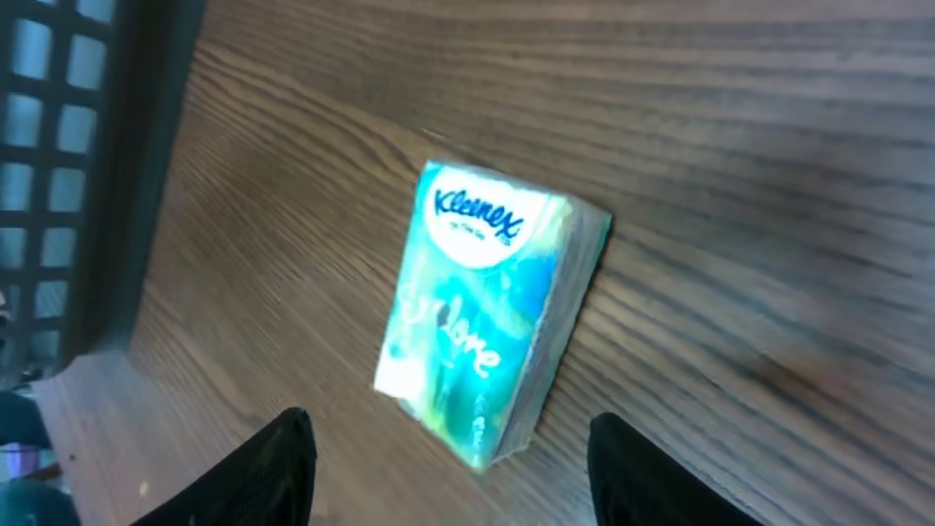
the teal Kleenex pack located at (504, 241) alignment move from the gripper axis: 1.0 cm right / 2.5 cm up
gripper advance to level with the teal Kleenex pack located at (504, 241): 4.0 cm
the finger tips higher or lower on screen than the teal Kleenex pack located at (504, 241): lower
